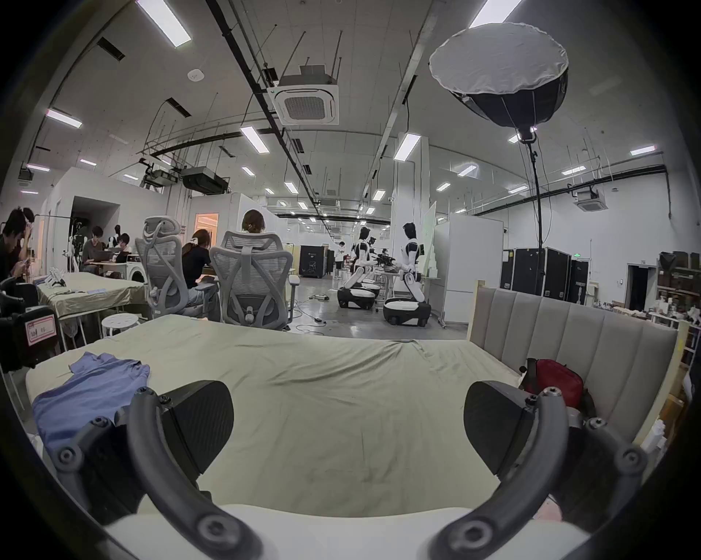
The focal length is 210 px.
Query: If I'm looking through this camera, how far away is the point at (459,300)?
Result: 2.955 m
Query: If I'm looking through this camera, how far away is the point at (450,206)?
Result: 6.960 m
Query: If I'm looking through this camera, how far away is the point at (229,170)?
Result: 6.056 m
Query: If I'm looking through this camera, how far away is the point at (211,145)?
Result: 5.113 m
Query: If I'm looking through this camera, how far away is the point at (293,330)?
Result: 2.465 m
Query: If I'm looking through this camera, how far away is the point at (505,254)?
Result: 3.822 m
